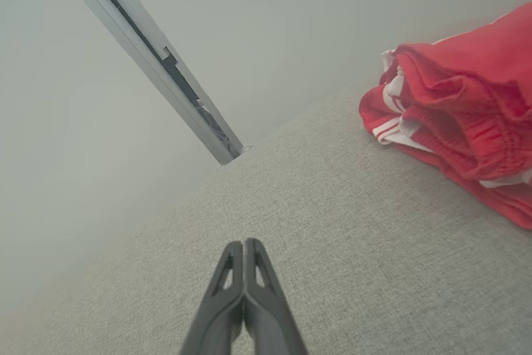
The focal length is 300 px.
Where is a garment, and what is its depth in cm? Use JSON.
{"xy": [510, 100], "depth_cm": 13.8}
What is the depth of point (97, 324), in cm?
32.2
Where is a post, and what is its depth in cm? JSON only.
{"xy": [160, 68], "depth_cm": 58.4}
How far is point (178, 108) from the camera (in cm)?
62.6
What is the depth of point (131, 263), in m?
0.373
